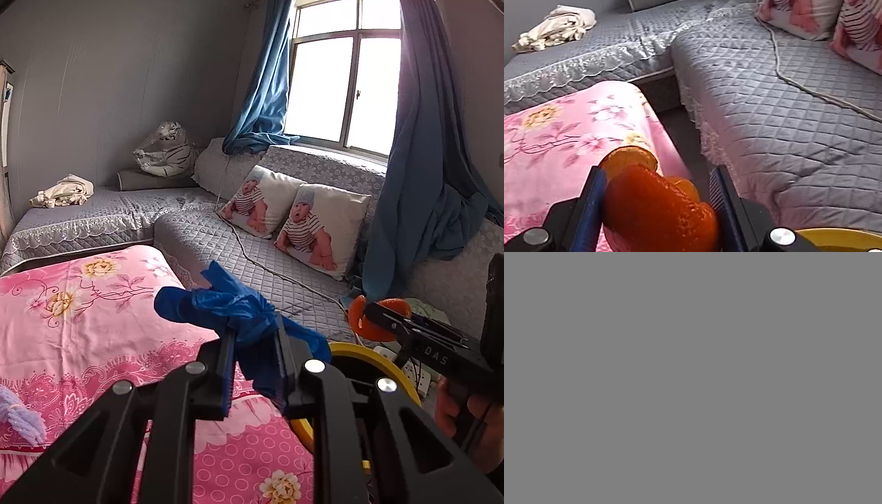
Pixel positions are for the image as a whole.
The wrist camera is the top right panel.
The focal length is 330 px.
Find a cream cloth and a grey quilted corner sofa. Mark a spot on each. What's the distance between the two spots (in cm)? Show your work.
Cream cloth: pixel (556, 26), depth: about 181.3 cm
Grey quilted corner sofa: pixel (794, 127), depth: about 59.1 cm
Difference across the image: about 96.1 cm
Depth difference = 181.3 - 59.1 = 122.2 cm
Straight-line distance = sqrt(difference across the image^2 + depth difference^2) = sqrt(96.1^2 + 122.2^2) = 155.5 cm
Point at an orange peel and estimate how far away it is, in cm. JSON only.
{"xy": [660, 229], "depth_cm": 8.7}
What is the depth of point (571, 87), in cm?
143.0
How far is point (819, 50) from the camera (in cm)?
87.8
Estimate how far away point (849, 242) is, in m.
0.25
